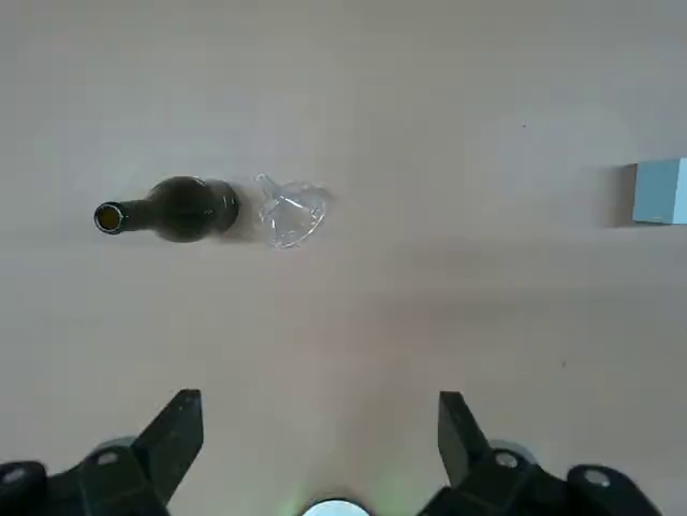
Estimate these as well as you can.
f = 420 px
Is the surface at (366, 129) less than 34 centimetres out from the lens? no
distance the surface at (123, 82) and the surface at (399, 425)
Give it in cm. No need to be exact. 71 centimetres
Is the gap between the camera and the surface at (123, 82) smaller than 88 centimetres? yes
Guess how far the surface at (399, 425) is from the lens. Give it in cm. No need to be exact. 72 centimetres
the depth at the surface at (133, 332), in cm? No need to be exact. 69 centimetres
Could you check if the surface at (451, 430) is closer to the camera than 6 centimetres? no
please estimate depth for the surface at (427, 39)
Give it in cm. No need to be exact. 62 centimetres
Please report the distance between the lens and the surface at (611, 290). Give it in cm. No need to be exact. 68 centimetres
